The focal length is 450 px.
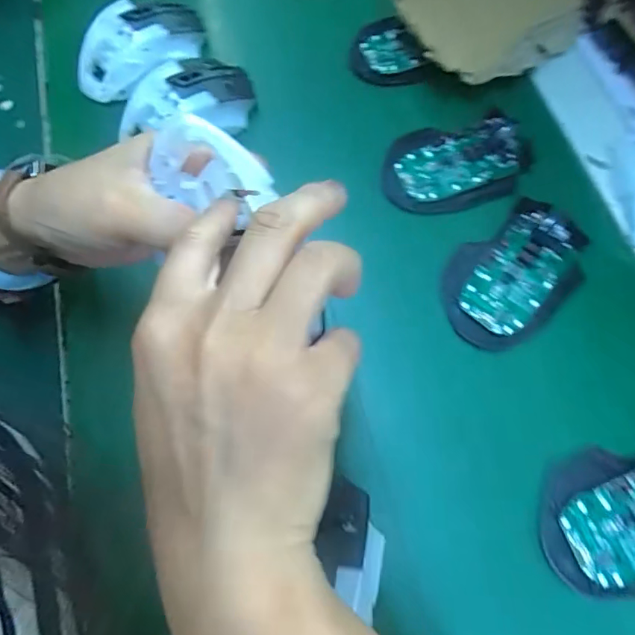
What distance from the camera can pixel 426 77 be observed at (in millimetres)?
360

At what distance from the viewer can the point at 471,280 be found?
1.024 feet

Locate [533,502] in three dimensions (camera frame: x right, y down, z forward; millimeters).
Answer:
(130, 111, 279)

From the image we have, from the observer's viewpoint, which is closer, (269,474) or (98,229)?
(269,474)

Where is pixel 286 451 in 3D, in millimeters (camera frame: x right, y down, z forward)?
(-9, 39, 137)

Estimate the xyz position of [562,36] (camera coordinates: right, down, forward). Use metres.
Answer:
(0.212, -0.244, 0.374)

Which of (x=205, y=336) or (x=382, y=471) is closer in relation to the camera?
(x=205, y=336)

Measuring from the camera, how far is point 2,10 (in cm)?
41.1

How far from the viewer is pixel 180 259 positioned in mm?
164

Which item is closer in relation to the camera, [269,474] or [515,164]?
[269,474]

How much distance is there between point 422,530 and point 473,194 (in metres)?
0.235

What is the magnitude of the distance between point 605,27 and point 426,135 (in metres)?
0.187

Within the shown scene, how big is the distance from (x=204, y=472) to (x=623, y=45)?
0.451m

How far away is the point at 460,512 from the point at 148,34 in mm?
423

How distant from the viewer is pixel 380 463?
28.8 centimetres

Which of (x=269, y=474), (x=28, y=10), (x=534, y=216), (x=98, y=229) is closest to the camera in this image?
(x=269, y=474)

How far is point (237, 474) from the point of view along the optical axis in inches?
5.40

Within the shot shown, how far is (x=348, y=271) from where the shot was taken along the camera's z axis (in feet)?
0.545

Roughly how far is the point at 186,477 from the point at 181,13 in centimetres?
40.3

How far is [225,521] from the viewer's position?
13.8 cm

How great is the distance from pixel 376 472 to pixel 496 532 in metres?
0.080

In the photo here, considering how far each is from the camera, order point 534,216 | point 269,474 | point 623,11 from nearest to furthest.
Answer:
point 269,474
point 534,216
point 623,11

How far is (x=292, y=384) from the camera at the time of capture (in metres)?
0.139
